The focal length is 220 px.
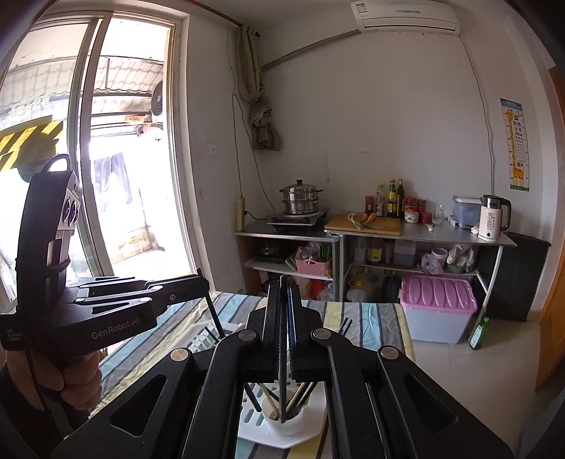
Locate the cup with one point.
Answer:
[286, 426]

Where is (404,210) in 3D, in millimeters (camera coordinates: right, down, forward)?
(752, -163, 1168)

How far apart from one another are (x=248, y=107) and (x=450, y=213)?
61.40 inches

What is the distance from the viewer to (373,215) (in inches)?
45.98

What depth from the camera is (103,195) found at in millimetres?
1712

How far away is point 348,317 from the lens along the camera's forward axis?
48.8cm

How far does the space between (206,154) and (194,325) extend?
3.128 ft

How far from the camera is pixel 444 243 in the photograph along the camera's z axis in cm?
112.6

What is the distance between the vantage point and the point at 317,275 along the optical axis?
1.19m

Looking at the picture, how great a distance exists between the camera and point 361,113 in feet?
3.81

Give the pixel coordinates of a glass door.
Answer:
(117,177)

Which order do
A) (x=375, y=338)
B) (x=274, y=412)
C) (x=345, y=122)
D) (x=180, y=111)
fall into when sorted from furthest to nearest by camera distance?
(x=345, y=122)
(x=180, y=111)
(x=375, y=338)
(x=274, y=412)

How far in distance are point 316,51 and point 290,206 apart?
1166mm

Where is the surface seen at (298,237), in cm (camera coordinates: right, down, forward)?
(9.2, -0.1, 113.8)

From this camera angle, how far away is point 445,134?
0.98m

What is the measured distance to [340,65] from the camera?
1091 mm

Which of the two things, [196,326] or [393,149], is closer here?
[196,326]

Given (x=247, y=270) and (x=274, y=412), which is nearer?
(x=274, y=412)

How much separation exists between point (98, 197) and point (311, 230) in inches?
85.25
